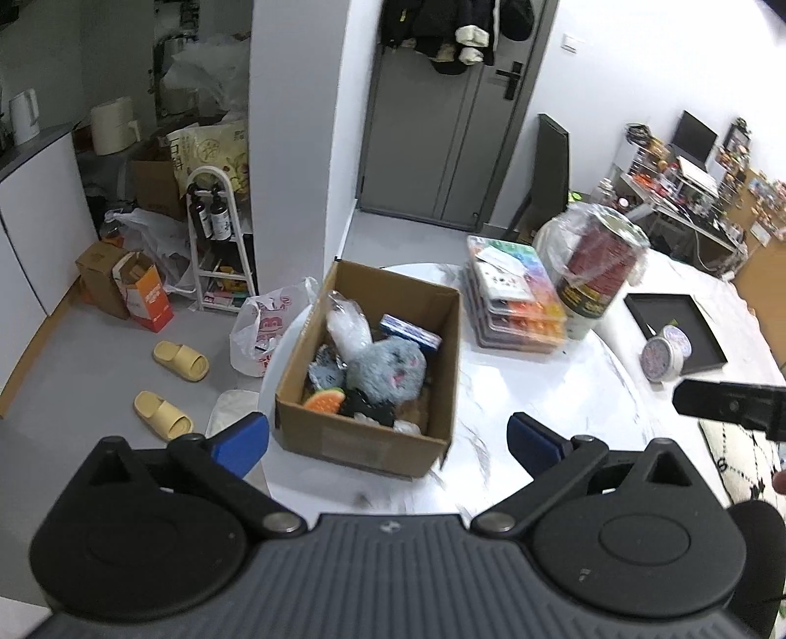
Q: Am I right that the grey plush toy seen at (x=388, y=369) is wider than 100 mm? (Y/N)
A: N.
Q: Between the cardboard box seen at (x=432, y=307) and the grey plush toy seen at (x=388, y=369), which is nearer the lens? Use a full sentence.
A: Of the cardboard box seen at (x=432, y=307) and the grey plush toy seen at (x=388, y=369), the one nearer the lens is the grey plush toy.
